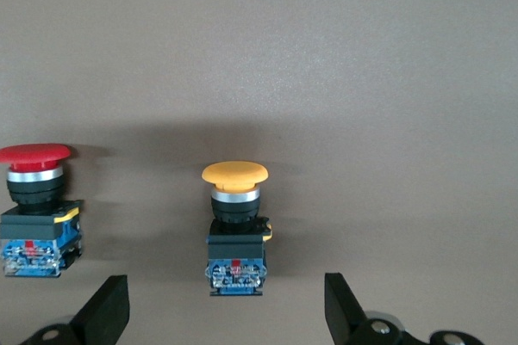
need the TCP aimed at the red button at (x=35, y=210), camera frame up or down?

up

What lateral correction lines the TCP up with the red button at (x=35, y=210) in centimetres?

left: 11.6 centimetres

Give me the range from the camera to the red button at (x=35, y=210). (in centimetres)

approximately 19.8 centimetres

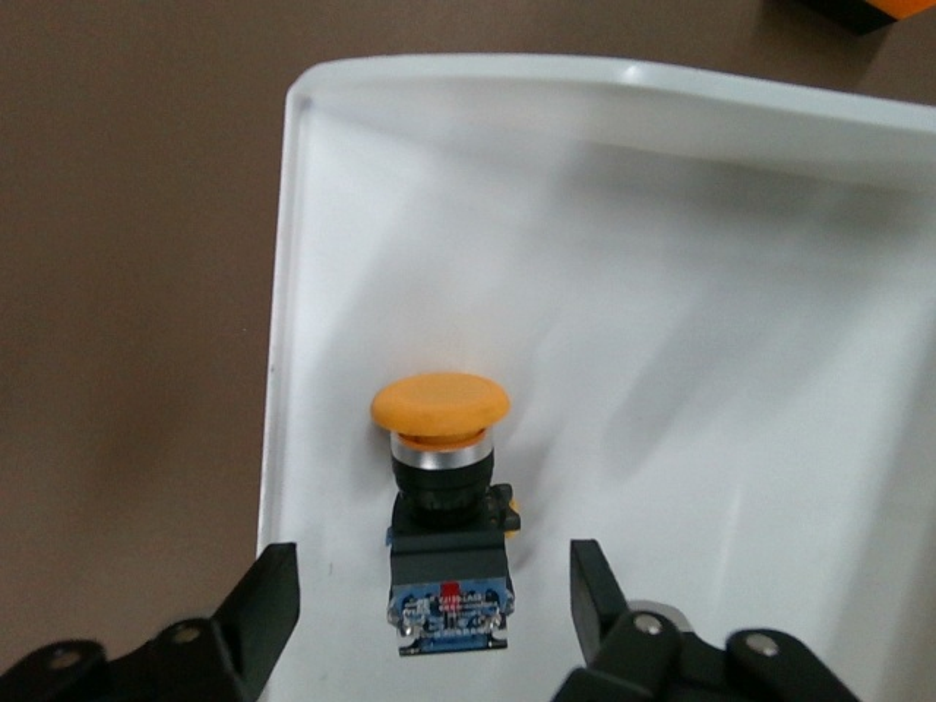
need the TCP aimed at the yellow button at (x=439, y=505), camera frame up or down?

up

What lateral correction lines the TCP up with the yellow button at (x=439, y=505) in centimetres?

right: 0.2 centimetres

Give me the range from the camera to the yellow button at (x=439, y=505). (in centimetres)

approximately 15.2 centimetres

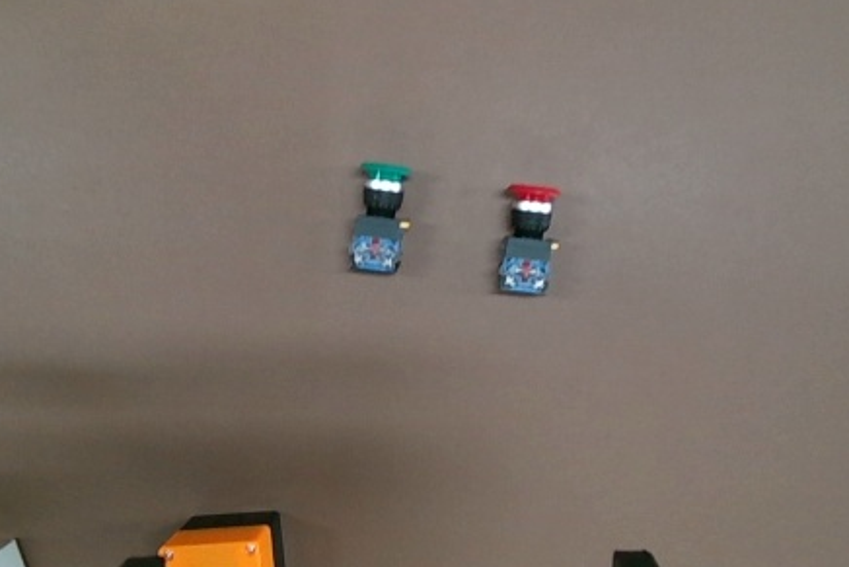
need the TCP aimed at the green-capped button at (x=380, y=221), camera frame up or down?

up

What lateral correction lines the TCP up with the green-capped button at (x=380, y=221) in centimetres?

left: 2.9 centimetres

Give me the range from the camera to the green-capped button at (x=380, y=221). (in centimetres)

approximately 54.2 centimetres

